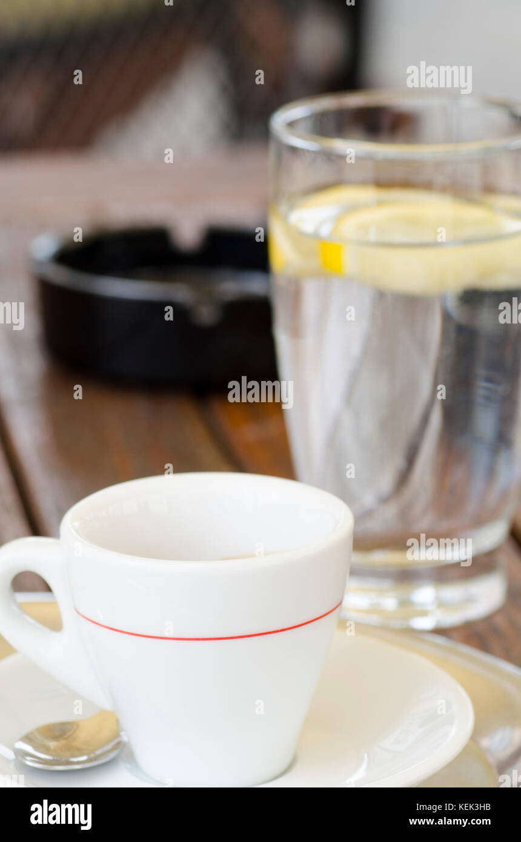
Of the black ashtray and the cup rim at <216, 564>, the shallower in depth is the cup rim.
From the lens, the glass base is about 49.8 centimetres away.
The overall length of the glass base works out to 4.7 centimetres.
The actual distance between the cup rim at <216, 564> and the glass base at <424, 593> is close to 13.8 centimetres.
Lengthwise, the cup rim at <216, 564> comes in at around 6.5 centimetres.
